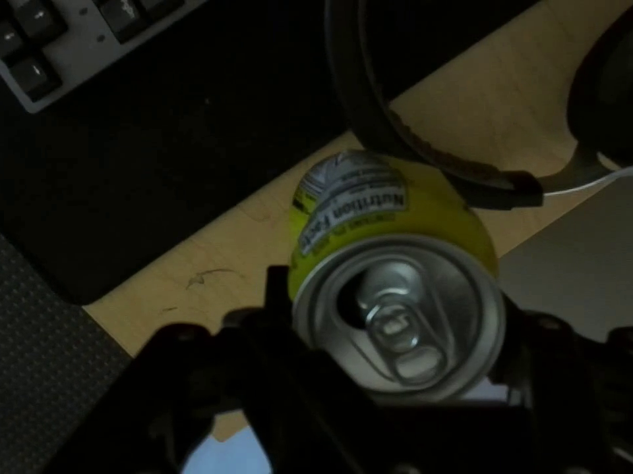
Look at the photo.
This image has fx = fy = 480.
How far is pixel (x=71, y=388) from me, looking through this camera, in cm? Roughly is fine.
119 centimetres
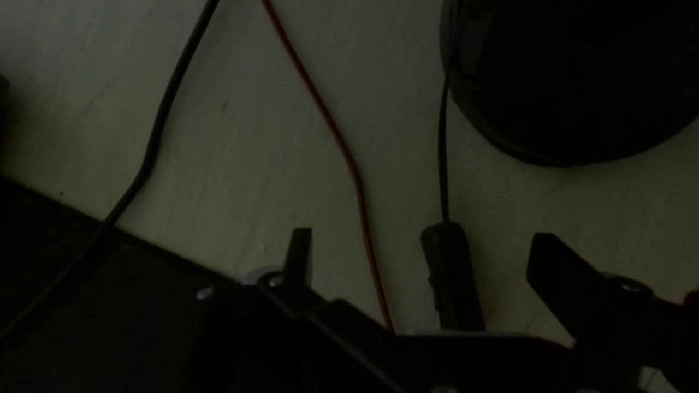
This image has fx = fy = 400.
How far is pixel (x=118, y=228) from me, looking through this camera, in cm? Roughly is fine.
19 centimetres
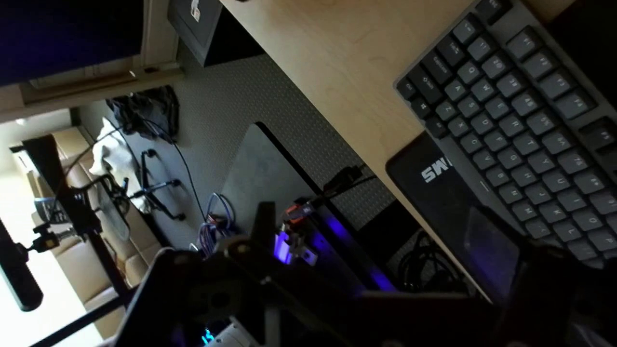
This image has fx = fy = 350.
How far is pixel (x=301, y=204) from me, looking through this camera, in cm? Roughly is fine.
60 centimetres
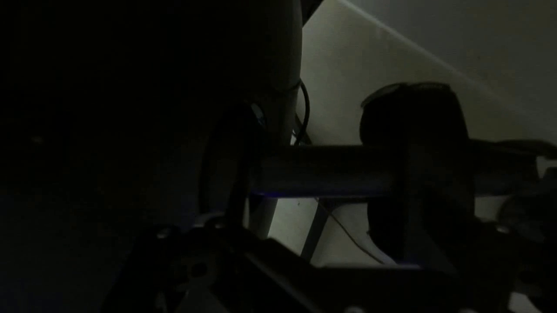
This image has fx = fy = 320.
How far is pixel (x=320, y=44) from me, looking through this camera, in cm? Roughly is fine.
65 centimetres
